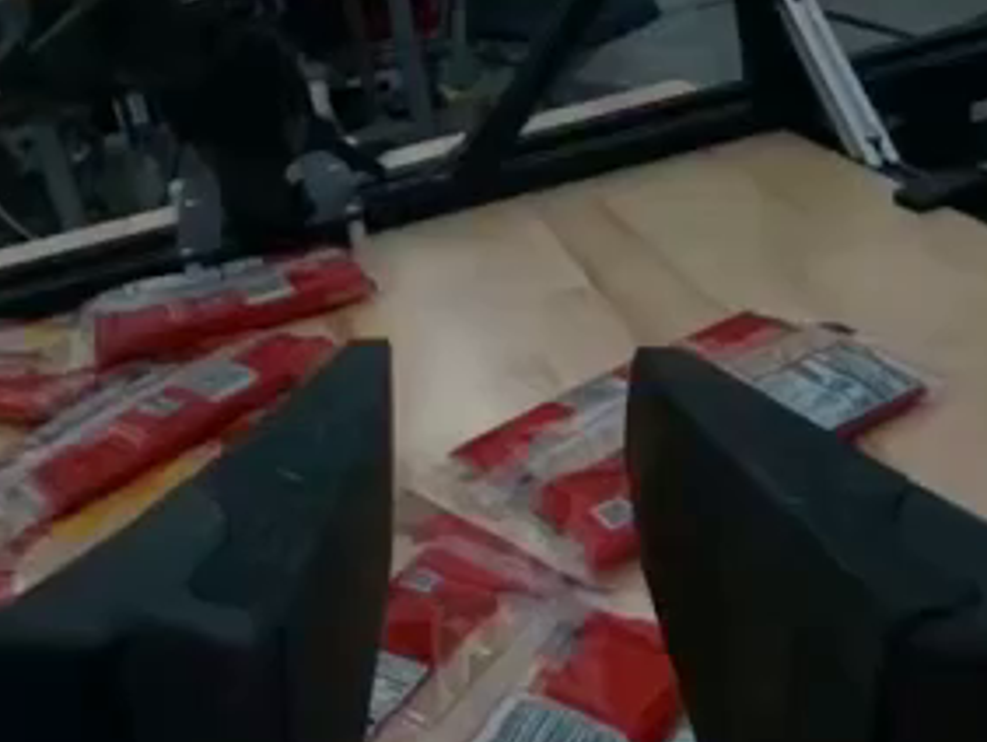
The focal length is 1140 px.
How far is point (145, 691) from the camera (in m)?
0.036
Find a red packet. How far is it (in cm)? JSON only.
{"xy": [575, 733], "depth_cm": 30.9}
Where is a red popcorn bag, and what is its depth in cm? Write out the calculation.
Location: (173, 313)
Edges: (90, 331), (365, 276)
Apparent size = √((365 − 90)² + (331 − 276)²) = 280 px
Actual size ≈ 16.1 cm
Depth = focal length × actual size / apparent size = 1140 × 16.1 / 280 = 65.5 cm
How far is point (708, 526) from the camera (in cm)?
8.4
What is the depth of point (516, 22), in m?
3.180
